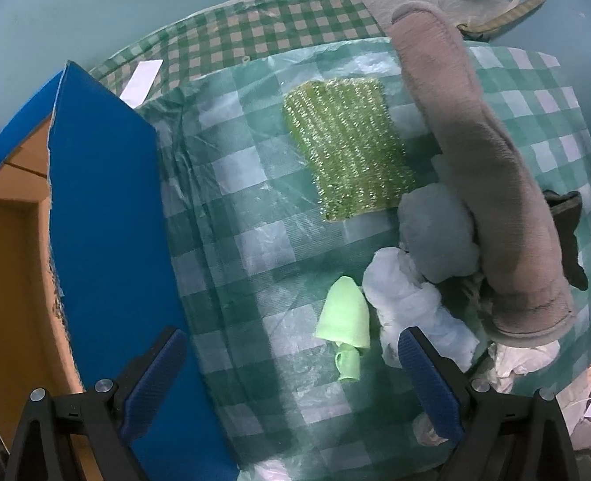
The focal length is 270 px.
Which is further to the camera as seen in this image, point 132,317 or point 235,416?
point 235,416

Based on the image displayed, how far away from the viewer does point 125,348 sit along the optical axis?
4.08 inches

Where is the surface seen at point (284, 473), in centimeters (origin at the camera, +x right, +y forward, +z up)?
(-0.8, 16.3, -19.2)

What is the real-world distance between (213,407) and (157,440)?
0.263 ft

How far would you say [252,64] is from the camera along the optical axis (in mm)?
193

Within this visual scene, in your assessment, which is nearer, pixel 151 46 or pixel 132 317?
pixel 132 317

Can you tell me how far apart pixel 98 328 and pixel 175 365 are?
0.039 m

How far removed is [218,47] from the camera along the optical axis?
56.1 centimetres

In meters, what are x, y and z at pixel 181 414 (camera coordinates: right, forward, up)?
(-0.069, 0.129, -0.105)

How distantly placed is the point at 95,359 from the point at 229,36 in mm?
775

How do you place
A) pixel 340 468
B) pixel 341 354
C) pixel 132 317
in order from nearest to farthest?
pixel 132 317
pixel 341 354
pixel 340 468

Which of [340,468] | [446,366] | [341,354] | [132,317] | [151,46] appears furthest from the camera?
[151,46]

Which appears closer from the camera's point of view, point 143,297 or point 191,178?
point 143,297

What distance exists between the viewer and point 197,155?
0.190m

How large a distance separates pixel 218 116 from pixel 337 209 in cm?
11.9

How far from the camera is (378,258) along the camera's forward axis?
0.507 ft

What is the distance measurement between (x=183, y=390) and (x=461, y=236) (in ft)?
0.613

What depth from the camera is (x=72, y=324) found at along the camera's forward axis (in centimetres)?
7.5

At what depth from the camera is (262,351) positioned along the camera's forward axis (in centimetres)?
17.4

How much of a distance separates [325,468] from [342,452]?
0.023 m

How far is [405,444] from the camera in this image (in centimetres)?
15.8

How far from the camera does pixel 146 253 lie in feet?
0.492

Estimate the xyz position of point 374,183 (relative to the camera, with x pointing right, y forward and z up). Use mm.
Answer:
(51, 166, 37)
